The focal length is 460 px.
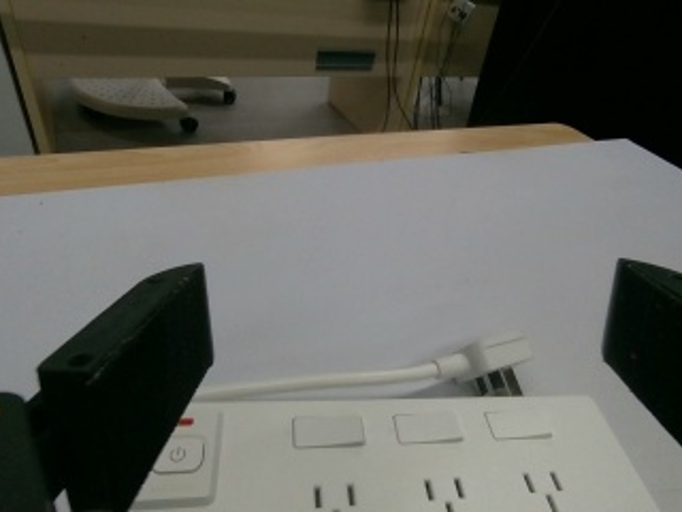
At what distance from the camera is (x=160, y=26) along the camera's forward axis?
1.21 m

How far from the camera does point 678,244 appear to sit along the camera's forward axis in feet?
1.36

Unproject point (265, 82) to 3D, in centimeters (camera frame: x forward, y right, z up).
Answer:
(217.8, -35.2, 81.4)

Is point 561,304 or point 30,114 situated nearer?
point 561,304

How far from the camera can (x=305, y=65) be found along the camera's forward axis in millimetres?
1436

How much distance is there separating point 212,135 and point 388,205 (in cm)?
143.6

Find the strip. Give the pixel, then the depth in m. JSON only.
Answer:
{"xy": [386, 453], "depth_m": 0.191}

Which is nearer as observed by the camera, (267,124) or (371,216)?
(371,216)

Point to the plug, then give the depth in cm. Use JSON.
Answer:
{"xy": [497, 357], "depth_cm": 23.2}

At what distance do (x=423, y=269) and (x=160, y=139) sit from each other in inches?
59.04

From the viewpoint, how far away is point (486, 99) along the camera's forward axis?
1.55m

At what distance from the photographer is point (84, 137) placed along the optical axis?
1529 millimetres

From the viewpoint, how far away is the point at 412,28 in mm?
1514

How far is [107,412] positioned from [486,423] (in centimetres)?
18.2

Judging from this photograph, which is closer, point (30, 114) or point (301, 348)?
point (301, 348)

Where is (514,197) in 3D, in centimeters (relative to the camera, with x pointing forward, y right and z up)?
(43.5, 16.6, 5.6)

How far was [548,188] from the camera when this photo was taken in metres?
0.46

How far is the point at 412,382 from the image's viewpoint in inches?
9.90

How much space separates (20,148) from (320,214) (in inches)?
46.22
